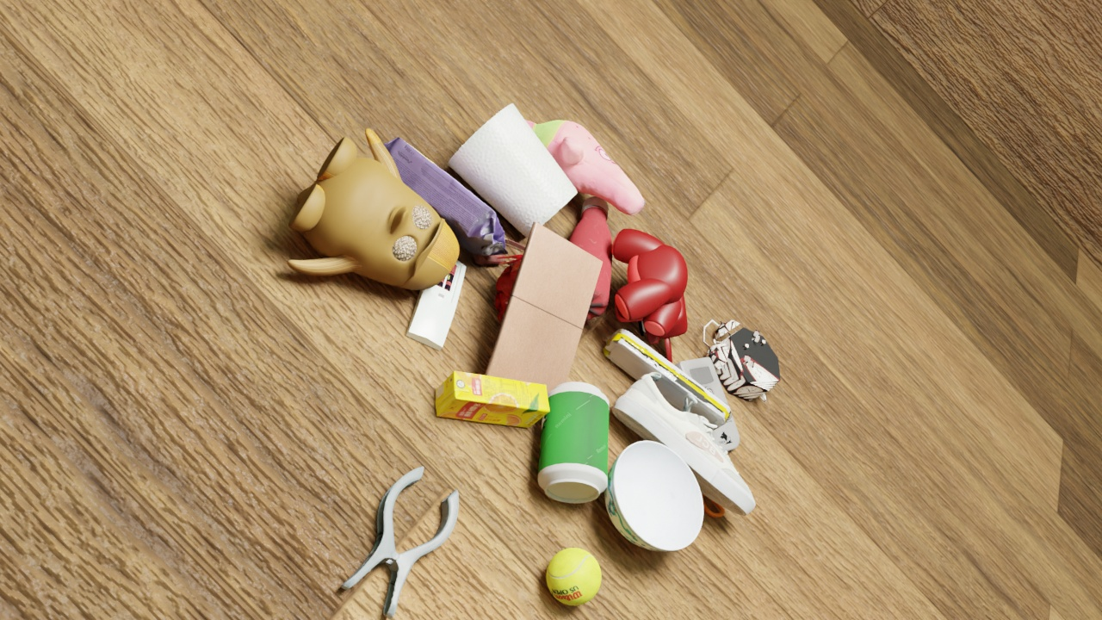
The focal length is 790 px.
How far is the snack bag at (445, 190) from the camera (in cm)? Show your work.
Edge pixels: (397, 138), (499, 253)
Physical span across the view: about 21.0 cm
Span in the image = sqrt((499 - 397)^2 + (253 - 138)^2) = 154 px
Distance = focal length * physical span / span in the image = 790 * 21.0 / 154 = 107.7 cm
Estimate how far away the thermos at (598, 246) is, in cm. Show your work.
Edge pixels: (586, 198), (601, 315)
Physical span across the view: about 18.3 cm
Span in the image = sqrt((601 - 586)^2 + (315 - 198)^2) = 118 px
Distance = focal length * physical span / span in the image = 790 * 18.3 / 118 = 122.5 cm
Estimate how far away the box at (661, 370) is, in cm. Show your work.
Edge pixels: (609, 338), (724, 424)
Physical span across the view: about 21.1 cm
Span in the image = sqrt((724 - 609)^2 + (424 - 338)^2) = 144 px
Distance = focal length * physical span / span in the image = 790 * 21.1 / 144 = 115.8 cm
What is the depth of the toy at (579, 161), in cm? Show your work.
Edge pixels: (549, 121), (630, 214)
Physical span across the view: about 19.6 cm
Span in the image = sqrt((630 - 549)^2 + (214 - 121)^2) = 123 px
Distance = focal length * physical span / span in the image = 790 * 19.6 / 123 = 125.9 cm
